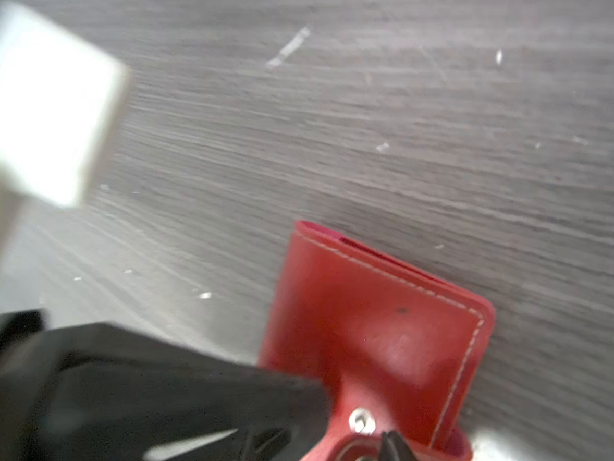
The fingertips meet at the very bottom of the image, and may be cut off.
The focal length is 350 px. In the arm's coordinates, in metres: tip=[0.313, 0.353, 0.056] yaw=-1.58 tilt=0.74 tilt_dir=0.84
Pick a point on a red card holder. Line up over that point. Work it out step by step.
Red card holder: pixel (371, 328)
Going straight down, the gripper lands at: (392, 393)
Gap right in the picture ≈ 0.002 m
Gap up in the picture ≈ 0.026 m
Picture right, in the arm's axes = (cos(yaw), sin(yaw)) = (cos(-1.58), sin(-1.58)) = (-0.009, -1.000)
Picture up, in the arm's axes = (-sin(yaw), cos(yaw)) = (1.000, -0.009)
Move = gap right × picture right + gap up × picture up = 0.002 × (-0.009, -1.000) + 0.026 × (1.000, -0.009) = (0.026, -0.002) m
Target = tip + move = (0.313, 0.353) + (0.026, -0.002) = (0.339, 0.351) m
Distance to move = √(0.026² + (-0.002)²) = 0.026 m
Lined up already (within 0.02 m)? 0.026 ≥ 0.02, so no
